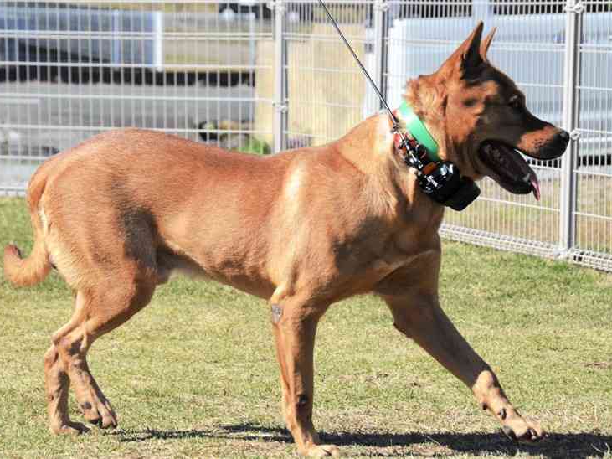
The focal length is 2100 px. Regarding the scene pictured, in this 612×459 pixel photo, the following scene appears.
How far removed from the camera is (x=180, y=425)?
388 inches

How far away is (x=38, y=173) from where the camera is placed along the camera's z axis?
980cm

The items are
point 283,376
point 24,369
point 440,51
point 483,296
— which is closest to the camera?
point 283,376

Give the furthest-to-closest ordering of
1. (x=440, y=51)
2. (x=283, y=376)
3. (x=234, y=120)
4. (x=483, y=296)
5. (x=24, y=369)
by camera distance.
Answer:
(x=234, y=120)
(x=440, y=51)
(x=483, y=296)
(x=24, y=369)
(x=283, y=376)

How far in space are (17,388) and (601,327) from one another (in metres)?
4.27

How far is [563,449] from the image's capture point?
9263 mm

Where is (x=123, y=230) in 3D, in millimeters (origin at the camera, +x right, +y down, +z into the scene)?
(-811, 6, 9310)

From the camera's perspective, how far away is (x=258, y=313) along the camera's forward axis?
14134mm

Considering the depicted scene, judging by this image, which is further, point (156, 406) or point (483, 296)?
point (483, 296)

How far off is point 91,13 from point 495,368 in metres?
11.0

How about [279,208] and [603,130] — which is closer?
[279,208]

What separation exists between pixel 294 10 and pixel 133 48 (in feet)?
6.24

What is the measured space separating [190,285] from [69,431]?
19.8 ft

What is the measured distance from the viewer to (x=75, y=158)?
958 centimetres

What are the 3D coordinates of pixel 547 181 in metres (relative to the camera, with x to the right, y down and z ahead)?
(1.95, -0.39, 16.93)

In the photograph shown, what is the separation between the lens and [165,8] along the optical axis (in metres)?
22.5

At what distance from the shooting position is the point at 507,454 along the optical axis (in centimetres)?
908

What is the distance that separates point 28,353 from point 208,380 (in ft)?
4.89

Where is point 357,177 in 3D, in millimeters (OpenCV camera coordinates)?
(216, -217, 8854)

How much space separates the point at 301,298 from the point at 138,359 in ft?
11.2

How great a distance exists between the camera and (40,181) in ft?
31.9

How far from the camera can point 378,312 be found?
46.5 ft

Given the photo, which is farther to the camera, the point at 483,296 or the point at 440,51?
the point at 440,51
